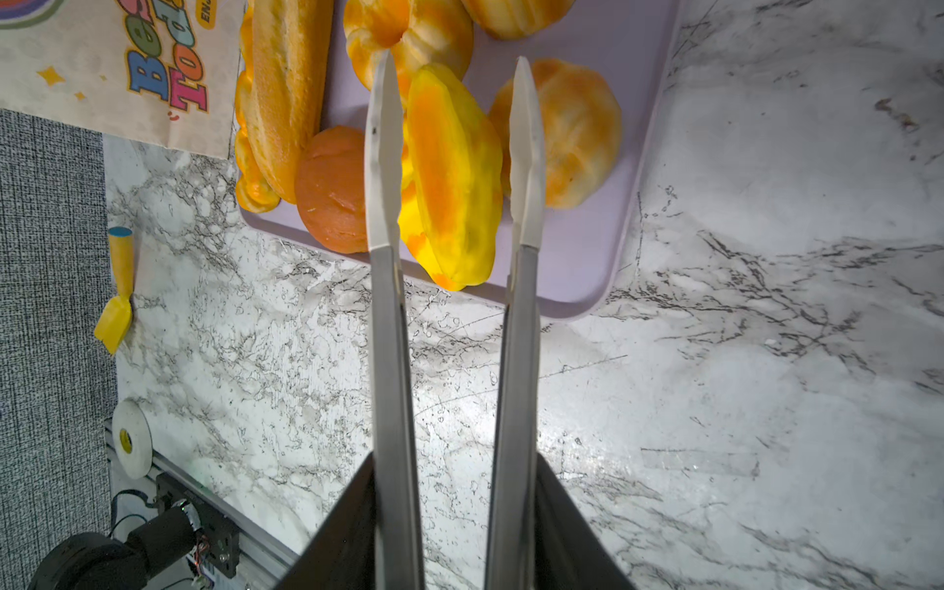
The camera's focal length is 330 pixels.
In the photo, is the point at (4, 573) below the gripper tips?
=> Yes.
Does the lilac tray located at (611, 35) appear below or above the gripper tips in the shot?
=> Above.
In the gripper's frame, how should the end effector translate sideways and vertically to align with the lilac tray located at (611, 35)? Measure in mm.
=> Right: 95 mm, up: 123 mm.
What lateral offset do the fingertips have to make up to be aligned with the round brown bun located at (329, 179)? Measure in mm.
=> Left: 92 mm.
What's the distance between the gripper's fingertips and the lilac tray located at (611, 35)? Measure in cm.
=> 23.6 cm.
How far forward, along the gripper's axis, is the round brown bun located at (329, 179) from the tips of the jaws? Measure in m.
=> 0.191 m.
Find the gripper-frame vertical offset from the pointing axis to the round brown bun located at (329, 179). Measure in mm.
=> Up: 42 mm.
